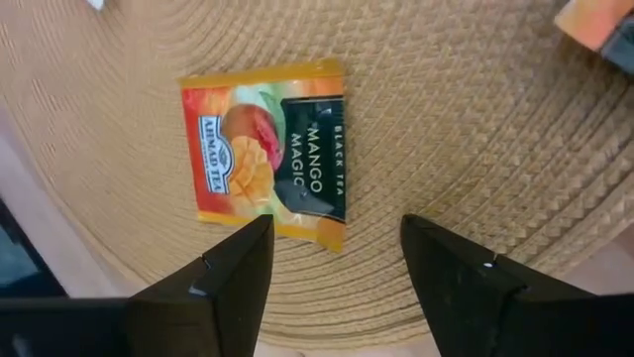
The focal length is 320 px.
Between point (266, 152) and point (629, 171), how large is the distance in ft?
0.355

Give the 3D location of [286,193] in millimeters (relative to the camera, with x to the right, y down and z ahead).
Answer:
(-11, 6, 127)

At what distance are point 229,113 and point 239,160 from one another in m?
0.019

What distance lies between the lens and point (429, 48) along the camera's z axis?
3.73 inches

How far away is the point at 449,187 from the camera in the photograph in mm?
102

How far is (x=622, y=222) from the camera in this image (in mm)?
84

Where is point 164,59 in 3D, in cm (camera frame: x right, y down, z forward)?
(-6.7, -5.3, 14.4)

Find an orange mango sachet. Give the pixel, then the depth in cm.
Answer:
(264, 149), 12.6 cm

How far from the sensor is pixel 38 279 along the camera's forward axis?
0.273 m

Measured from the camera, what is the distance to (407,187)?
10.8 cm

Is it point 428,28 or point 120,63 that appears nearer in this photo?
point 428,28

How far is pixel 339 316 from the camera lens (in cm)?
13.6

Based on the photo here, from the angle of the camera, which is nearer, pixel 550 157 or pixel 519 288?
pixel 519 288

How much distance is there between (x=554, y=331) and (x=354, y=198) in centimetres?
7.4

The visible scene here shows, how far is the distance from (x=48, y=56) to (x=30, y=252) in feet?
0.599

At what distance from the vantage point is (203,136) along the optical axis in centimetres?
14.1

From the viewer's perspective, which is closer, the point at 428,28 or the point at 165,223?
the point at 428,28

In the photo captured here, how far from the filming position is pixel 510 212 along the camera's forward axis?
9.6 centimetres
